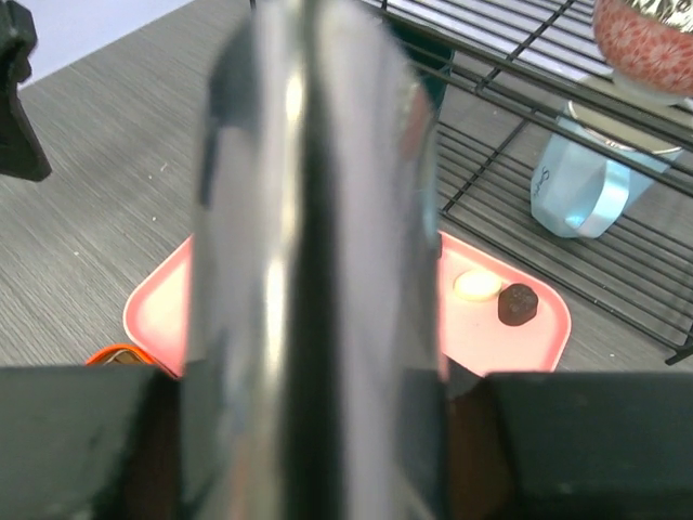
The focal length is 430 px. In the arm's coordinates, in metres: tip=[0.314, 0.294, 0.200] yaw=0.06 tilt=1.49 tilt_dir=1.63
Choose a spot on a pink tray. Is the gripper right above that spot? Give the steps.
Pink tray: pixel (484, 346)
Where the gripper would land: (348, 431)
Error right in the image ≈ 0.104 m
Error up in the image ≈ 0.061 m
Image right, in the arm's axes = (cos(yaw), sin(yaw)) = (cos(0.06), sin(0.06)) = (0.998, 0.060)
Image up, in the arm's axes = (-sin(yaw), cos(yaw)) = (-0.060, 0.998)
Move = error right × image right + error up × image up = 0.104 × (0.998, 0.060) + 0.061 × (-0.060, 0.998) = (0.100, 0.067) m
Goal = tip + move = (0.314, 0.294) + (0.100, 0.067) = (0.414, 0.361) m
Length of the move = √(0.100² + 0.067²) = 0.120 m
Lined up (within 0.02 m)? 0.120 ≥ 0.02, so no
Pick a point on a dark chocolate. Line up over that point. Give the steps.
Dark chocolate: pixel (518, 302)
Where the gripper would land: (348, 431)
Error right in the image ≈ 0.132 m
Error up in the image ≈ 0.089 m
Image right, in the arm's axes = (cos(yaw), sin(yaw)) = (cos(0.06), sin(0.06)) = (0.998, 0.060)
Image up, in the arm's axes = (-sin(yaw), cos(yaw)) = (-0.060, 0.998)
Move = error right × image right + error up × image up = 0.132 × (0.998, 0.060) + 0.089 × (-0.060, 0.998) = (0.126, 0.097) m
Goal = tip + move = (0.314, 0.294) + (0.126, 0.097) = (0.440, 0.391) m
Length of the move = √(0.126² + 0.097²) = 0.159 m
Lined up before moving (within 0.02 m)? 0.159 ≥ 0.02, so no
